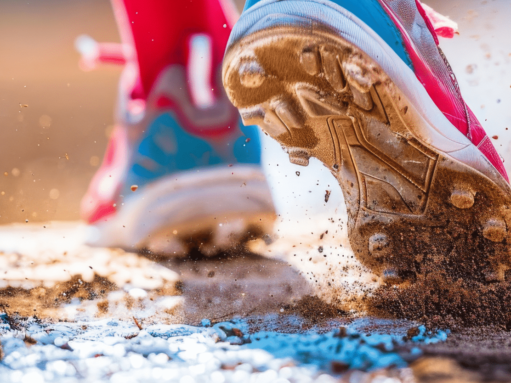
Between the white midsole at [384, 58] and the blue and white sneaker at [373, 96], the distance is 2.1 cm.
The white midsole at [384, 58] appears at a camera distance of 37.8 cm.
